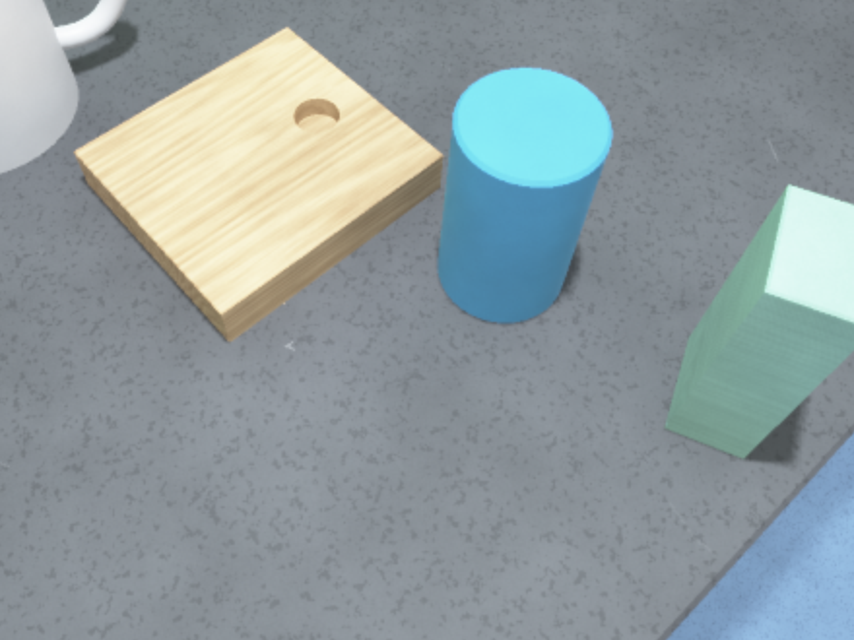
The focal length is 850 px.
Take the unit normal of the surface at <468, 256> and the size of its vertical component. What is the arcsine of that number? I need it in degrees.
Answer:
0°
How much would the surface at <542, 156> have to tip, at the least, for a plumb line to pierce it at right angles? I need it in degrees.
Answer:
0°
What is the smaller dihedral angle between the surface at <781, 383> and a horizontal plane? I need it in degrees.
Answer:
90°
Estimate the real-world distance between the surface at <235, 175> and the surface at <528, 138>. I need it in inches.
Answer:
5 in
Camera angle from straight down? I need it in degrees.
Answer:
29°
